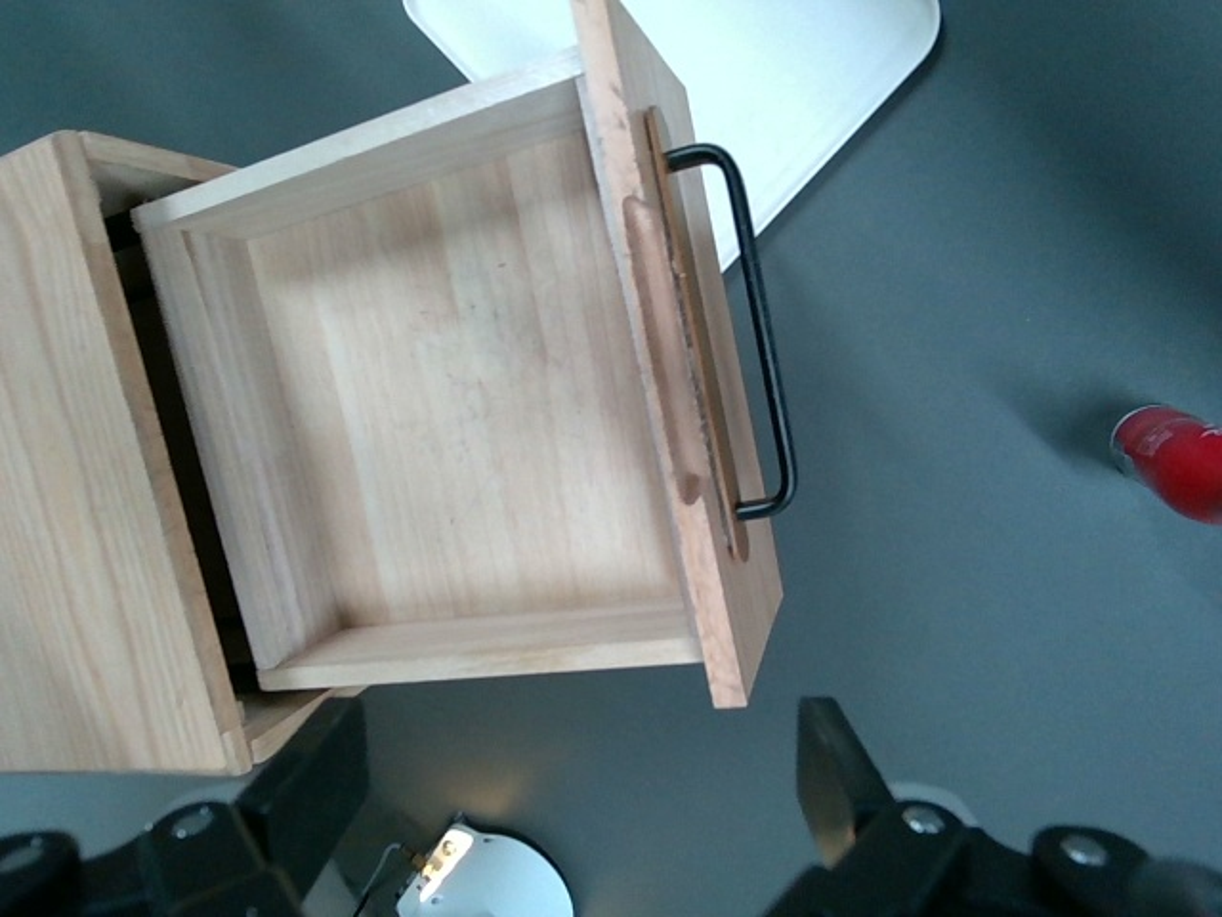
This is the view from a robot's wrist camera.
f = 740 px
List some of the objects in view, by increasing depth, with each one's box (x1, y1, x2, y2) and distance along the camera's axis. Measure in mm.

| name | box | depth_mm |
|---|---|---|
| wooden drawer box | [0, 132, 323, 772] | 406 |
| red can | [1111, 405, 1222, 523] | 411 |
| wooden drawer box | [136, 0, 779, 705] | 452 |
| white tray | [405, 0, 939, 267] | 543 |

